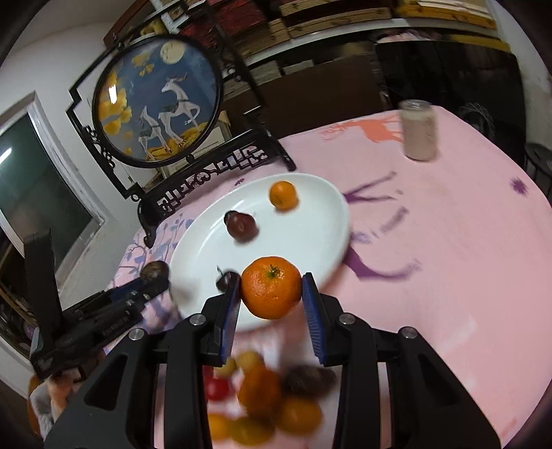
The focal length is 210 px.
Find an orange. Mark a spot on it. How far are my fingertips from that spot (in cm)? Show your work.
Where the fingertips would meet: at (275, 284), depth ≈ 12.9 cm
Orange: at (271, 283), depth ≈ 11.7 cm
Ahead = object depth - fingertip depth = 11.7 - 12.9 = -1.2 cm
Right of the fingertips ≈ -0.2 cm
Down from the fingertips ≈ -0.4 cm
Straight-line distance = sqrt(ahead^2 + right^2 + down^2) = sqrt((-1.2)^2 + (-0.2)^2 + (-0.4)^2) = 1.3 cm
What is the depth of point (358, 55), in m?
0.70
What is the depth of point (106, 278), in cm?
97.1
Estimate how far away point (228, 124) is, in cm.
108.9
